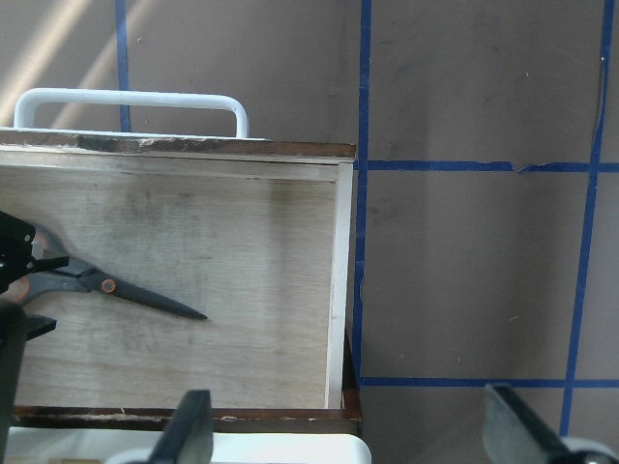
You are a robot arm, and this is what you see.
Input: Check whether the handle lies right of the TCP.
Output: no
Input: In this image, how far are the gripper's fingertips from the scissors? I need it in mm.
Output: 275 millimeters
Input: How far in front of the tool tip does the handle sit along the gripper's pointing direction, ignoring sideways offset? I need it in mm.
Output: 168 millimeters
